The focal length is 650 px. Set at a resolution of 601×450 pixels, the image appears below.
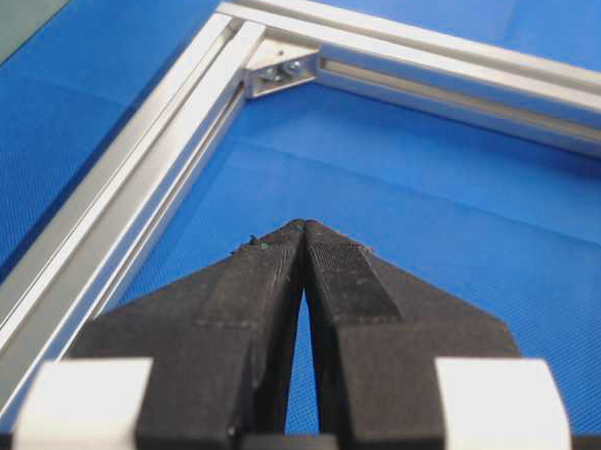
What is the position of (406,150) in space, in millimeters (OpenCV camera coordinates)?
(53, -37, 325)

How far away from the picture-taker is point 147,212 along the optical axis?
0.273m

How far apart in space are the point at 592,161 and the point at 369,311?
0.280m

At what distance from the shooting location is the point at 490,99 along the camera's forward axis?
33.0 cm

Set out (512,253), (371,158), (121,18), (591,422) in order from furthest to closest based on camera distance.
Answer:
(121,18) → (371,158) → (512,253) → (591,422)

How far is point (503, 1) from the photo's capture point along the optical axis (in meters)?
0.408

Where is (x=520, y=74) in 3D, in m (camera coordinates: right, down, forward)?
(0.111, -0.076, 0.327)

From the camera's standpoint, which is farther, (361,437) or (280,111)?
(280,111)

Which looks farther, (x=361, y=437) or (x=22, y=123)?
(x=22, y=123)

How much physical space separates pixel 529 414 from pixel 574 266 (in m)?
0.240

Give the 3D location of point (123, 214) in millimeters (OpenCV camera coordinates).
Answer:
(-73, -4, 267)

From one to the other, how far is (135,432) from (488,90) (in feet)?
0.971

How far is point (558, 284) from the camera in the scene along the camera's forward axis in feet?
0.907

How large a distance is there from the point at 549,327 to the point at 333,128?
0.466 ft

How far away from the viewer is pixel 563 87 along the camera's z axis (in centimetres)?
31.6

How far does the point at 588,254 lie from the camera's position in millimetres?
287

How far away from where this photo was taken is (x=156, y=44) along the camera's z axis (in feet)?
1.243

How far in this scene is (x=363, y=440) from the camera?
6.1 cm

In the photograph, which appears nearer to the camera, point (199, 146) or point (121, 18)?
point (199, 146)

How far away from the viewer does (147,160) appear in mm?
289

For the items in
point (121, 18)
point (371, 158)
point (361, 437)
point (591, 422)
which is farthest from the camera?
point (121, 18)

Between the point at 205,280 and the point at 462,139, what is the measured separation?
258 millimetres
